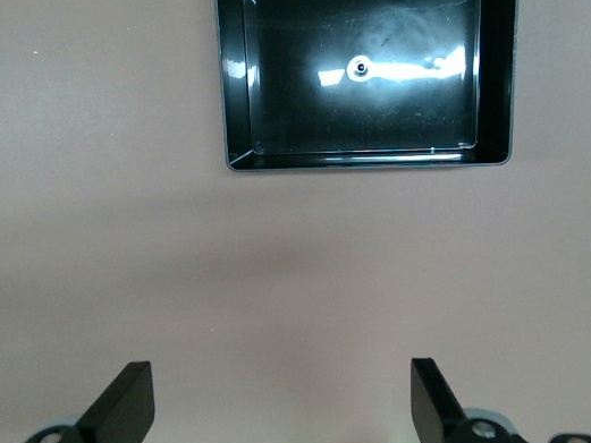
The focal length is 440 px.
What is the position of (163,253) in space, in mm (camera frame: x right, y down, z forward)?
(-196, 47, 663)

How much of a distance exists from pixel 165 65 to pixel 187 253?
268 millimetres

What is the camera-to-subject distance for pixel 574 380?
0.629 m

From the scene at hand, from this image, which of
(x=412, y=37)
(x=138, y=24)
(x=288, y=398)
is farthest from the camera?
(x=288, y=398)

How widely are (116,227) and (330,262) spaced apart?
0.323 m

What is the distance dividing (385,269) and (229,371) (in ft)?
0.961

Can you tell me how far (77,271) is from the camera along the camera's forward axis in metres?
0.688

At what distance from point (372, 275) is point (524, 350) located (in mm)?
248

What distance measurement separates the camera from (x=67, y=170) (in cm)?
65.0

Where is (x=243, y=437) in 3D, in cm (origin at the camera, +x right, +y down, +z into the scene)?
(-8.4, 35.2, 72.4)

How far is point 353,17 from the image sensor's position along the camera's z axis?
55.3cm

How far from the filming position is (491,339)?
0.630 meters

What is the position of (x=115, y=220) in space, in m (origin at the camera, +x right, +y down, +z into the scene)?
(-0.267, -0.002, 0.660)

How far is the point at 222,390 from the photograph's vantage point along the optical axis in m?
0.707

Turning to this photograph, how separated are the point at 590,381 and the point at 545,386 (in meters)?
0.064

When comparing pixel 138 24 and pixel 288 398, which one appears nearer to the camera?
pixel 138 24

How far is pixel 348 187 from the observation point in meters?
0.605

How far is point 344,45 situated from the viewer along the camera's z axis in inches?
22.14

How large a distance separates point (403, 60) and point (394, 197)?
0.181 m

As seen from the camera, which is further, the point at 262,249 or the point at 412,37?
the point at 262,249

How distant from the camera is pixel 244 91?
583 mm

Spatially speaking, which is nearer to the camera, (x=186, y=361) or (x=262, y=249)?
(x=262, y=249)

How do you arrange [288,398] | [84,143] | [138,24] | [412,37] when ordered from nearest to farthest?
[412,37]
[138,24]
[84,143]
[288,398]
